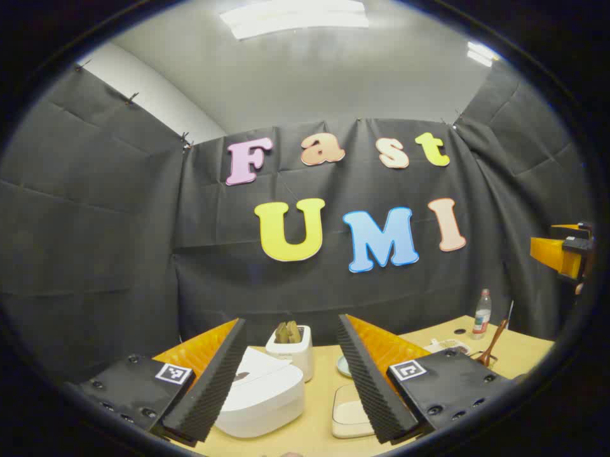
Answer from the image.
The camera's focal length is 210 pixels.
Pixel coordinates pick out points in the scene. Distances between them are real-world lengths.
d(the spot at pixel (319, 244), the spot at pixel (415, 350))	33.6 inches
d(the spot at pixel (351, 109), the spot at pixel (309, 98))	24.9 inches
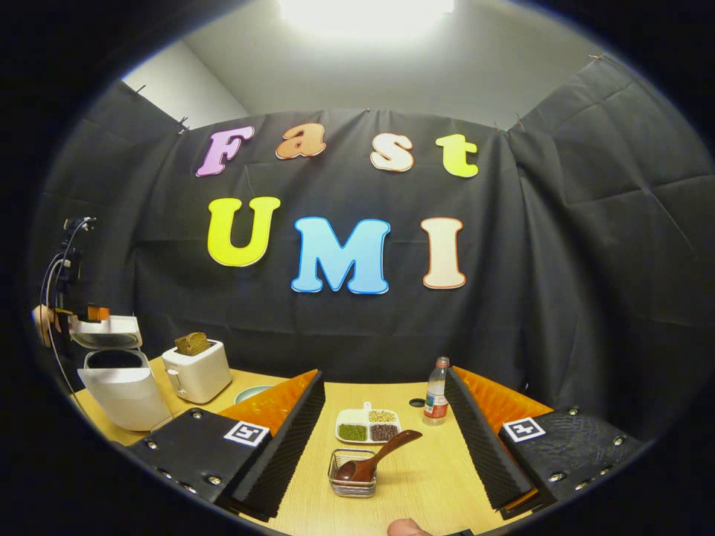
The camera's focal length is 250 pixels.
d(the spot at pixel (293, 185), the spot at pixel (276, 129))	15.7 inches
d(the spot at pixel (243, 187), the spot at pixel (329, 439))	41.3 inches
